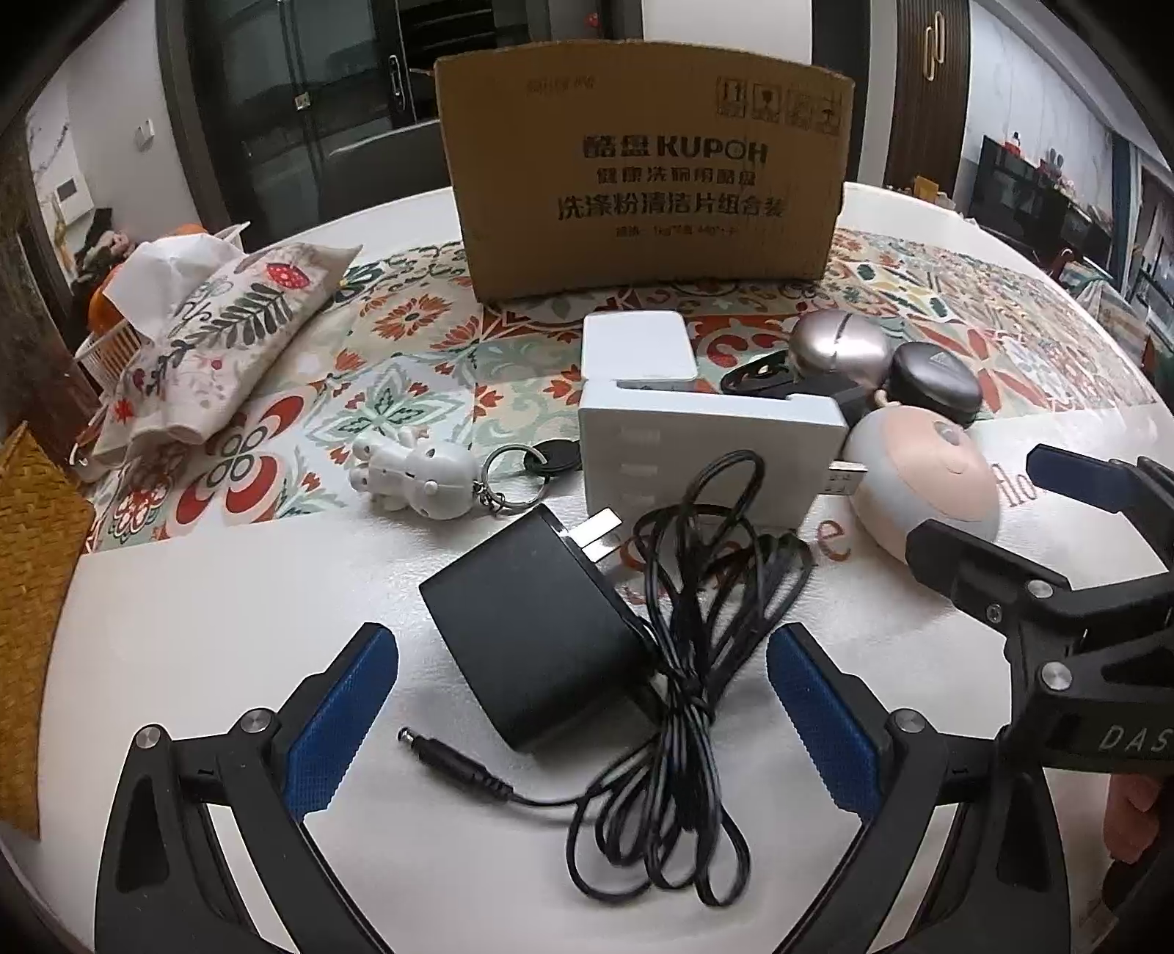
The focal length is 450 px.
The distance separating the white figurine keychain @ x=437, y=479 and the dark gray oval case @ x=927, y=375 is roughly 20.7 cm.
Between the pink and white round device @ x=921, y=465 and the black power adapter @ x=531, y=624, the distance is 12.7 cm.
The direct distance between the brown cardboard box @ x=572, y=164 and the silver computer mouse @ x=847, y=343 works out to 15.6 cm.
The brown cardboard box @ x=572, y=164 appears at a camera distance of 17.9 cm.
